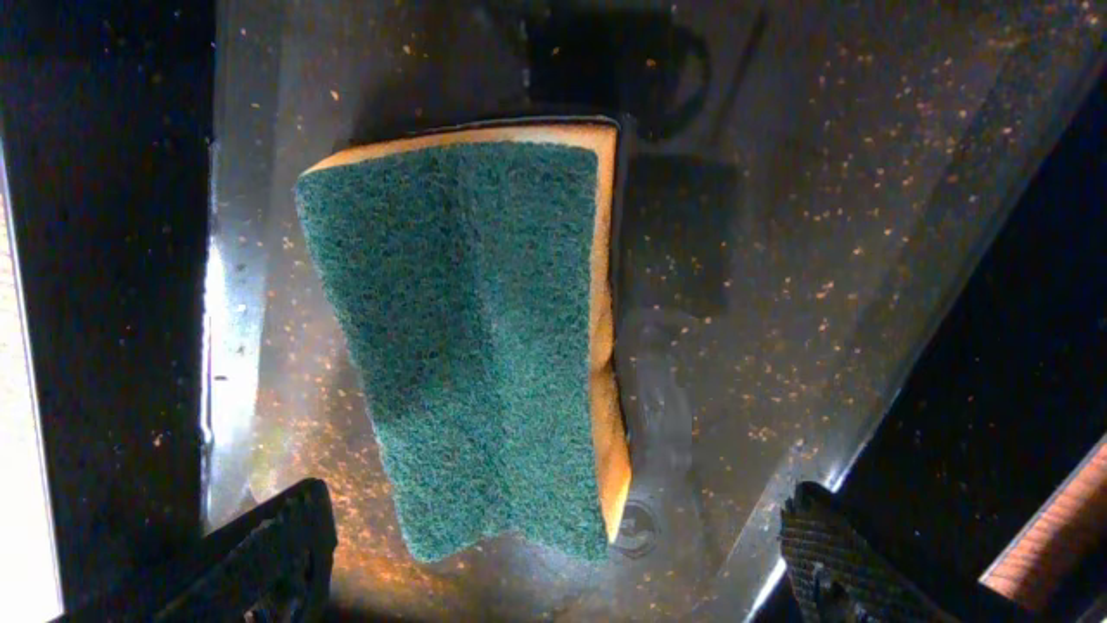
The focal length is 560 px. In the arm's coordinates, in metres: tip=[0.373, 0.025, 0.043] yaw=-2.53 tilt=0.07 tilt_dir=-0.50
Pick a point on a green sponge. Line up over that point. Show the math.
Green sponge: pixel (467, 329)
Where the gripper would land: (556, 441)
Offset right in the picture ≈ -0.017 m
Offset up in the picture ≈ 0.023 m
Picture right, in the arm's axes = (cos(yaw), sin(yaw)) = (cos(-2.53), sin(-2.53)) = (-0.819, -0.574)
Picture up, in the arm's axes = (-sin(yaw), cos(yaw)) = (0.574, -0.819)
Move = offset right × picture right + offset up × picture up = -0.017 × (-0.819, -0.574) + 0.023 × (0.574, -0.819) = (0.027, -0.009) m
Goal = tip + move = (0.373, 0.025) + (0.027, -0.009) = (0.400, 0.016) m
Distance to move = √(0.027² + (-0.009)²) = 0.028 m
Lined up before moving (within 0.02 m)? 0.028 ≥ 0.02, so no
